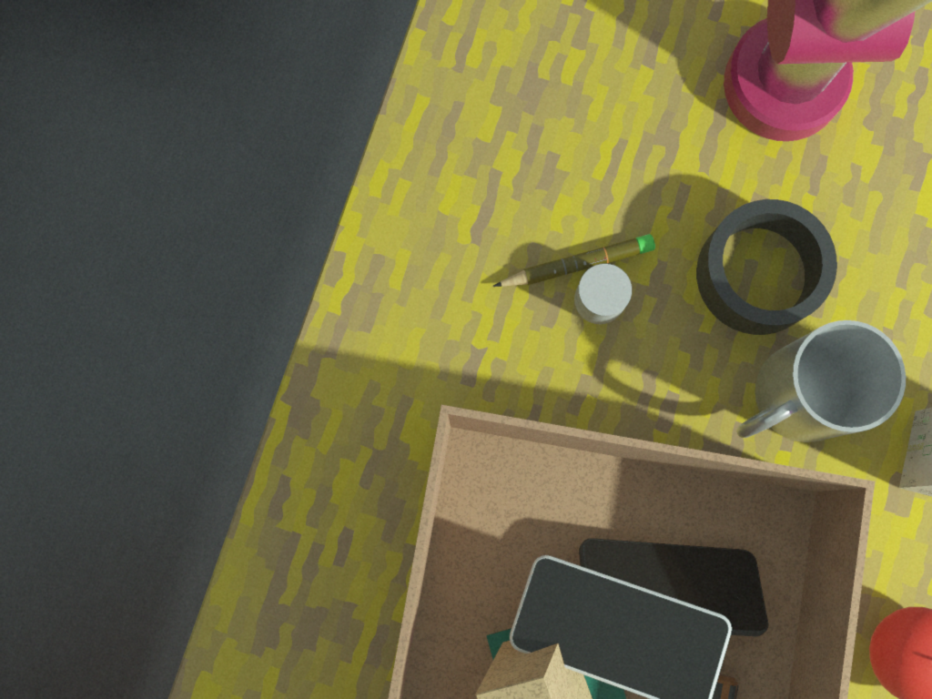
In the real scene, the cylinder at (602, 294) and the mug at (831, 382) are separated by 19.7 cm, point to point.
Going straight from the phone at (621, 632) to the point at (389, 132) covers 43.5 cm.
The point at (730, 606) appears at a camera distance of 87.0 cm.
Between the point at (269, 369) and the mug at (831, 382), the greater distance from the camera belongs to the point at (269, 369).
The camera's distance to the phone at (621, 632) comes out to 82.7 cm.
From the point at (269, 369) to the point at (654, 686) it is 100.1 cm.
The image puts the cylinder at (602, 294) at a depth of 89.9 cm.
